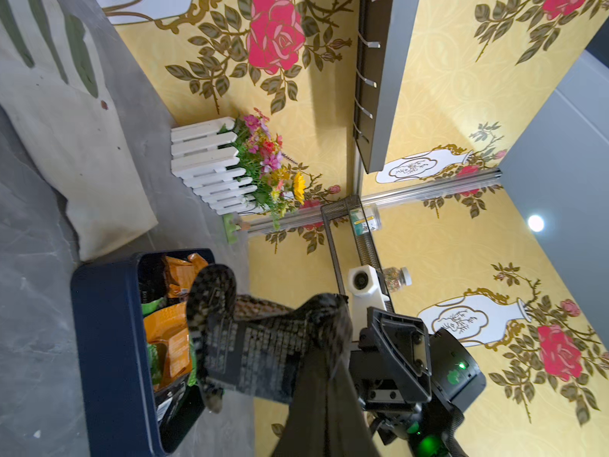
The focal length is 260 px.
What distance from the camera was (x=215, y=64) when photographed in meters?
0.478

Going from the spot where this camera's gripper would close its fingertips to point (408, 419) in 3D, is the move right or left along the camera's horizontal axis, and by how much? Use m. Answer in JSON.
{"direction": "right", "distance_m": 0.106}

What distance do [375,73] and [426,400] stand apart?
0.410 metres

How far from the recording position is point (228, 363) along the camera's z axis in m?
0.104

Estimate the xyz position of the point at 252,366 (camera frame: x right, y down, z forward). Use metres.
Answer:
(-0.020, 0.050, 0.102)

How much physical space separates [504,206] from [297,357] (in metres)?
1.048

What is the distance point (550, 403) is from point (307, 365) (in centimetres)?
88.4

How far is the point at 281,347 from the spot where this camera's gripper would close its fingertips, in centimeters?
1.6

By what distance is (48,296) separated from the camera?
0.758ft

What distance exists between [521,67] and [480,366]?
718 mm

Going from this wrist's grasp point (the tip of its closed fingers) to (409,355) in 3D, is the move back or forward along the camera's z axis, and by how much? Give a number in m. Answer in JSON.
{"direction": "forward", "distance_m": 0.124}

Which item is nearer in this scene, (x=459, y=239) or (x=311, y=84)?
(x=311, y=84)

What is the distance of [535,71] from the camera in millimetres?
587

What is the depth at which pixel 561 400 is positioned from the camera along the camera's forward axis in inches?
23.85

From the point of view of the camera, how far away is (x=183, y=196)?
49.2cm

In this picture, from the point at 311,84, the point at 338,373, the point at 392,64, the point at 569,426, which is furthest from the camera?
the point at 569,426

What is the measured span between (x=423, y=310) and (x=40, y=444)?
0.780m

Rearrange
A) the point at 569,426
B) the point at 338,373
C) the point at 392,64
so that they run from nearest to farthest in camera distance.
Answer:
the point at 338,373 → the point at 392,64 → the point at 569,426

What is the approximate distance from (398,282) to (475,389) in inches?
15.34

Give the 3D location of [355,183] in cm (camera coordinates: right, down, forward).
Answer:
(16.5, -13.5, 79.7)

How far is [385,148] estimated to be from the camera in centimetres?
49.6

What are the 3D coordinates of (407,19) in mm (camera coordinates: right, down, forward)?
(131, -248, 310)

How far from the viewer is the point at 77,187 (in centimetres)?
26.4

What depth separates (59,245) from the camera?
0.247m

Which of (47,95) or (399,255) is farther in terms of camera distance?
(399,255)

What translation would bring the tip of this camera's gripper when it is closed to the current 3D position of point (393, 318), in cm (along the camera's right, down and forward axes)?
(7.2, 2.5, 12.3)

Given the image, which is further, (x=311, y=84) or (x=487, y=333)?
(x=487, y=333)
